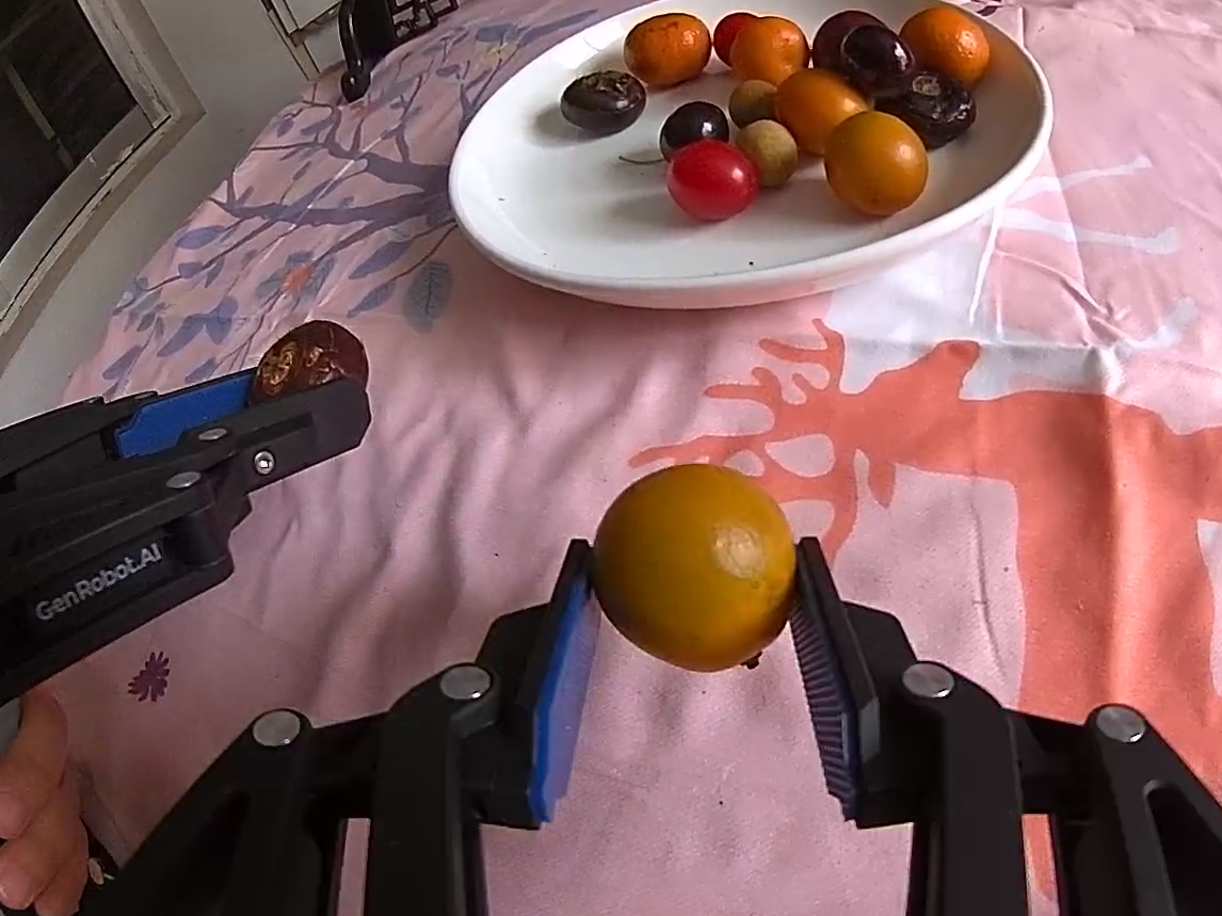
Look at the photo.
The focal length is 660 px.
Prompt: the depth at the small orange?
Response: Approx. 10.2 centimeters.

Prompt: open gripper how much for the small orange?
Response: Approx. 3.5 centimeters.

